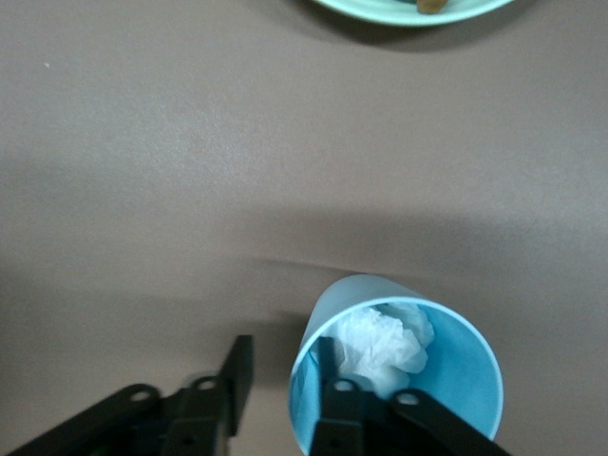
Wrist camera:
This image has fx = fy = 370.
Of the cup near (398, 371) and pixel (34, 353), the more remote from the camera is pixel (34, 353).
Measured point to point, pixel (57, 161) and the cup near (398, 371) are 21 cm apart.
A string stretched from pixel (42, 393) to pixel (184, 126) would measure 18 cm.
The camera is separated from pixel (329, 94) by 20 cm.
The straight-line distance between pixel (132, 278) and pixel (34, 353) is 7 cm.
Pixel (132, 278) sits 21 cm from the camera.
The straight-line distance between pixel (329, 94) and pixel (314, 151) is 3 cm.
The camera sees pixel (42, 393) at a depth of 22 cm.
